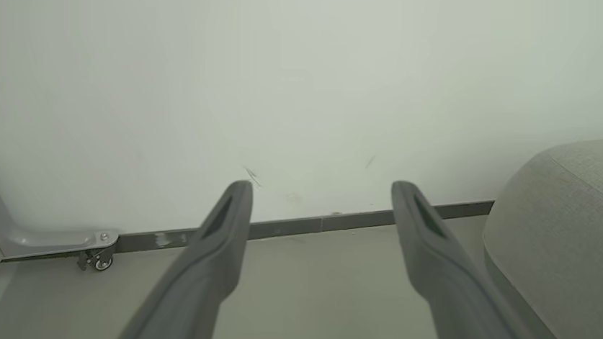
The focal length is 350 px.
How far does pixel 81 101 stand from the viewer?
0.63 meters

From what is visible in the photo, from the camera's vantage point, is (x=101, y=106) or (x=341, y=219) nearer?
(x=101, y=106)

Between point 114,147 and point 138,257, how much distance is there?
250 millimetres

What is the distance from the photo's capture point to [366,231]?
872 millimetres

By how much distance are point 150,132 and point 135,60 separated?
133 mm

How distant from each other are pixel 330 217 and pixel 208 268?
2.584 ft

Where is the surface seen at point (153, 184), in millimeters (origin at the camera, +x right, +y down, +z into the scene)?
(-298, 31, 732)

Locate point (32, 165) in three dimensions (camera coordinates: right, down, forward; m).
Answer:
(-0.496, -0.008, 0.668)

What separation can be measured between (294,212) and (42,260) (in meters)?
0.54

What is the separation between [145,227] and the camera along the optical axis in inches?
30.73

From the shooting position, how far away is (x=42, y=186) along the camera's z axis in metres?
0.69

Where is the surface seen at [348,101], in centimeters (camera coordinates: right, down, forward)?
(9.6, -13.7, 70.3)

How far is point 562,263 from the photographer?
48.6 centimetres

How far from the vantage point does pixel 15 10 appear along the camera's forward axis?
547mm

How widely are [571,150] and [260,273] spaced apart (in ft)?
2.07

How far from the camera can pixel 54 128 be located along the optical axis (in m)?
0.64

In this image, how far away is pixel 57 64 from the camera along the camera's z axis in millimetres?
593

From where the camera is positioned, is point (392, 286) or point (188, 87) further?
point (392, 286)

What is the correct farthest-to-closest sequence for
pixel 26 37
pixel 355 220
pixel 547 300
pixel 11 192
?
1. pixel 355 220
2. pixel 11 192
3. pixel 26 37
4. pixel 547 300

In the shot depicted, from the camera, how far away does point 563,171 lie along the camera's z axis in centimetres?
51.4

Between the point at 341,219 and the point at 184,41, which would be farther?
the point at 341,219

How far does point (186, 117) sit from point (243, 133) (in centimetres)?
11.0

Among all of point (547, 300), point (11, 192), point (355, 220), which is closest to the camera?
point (547, 300)
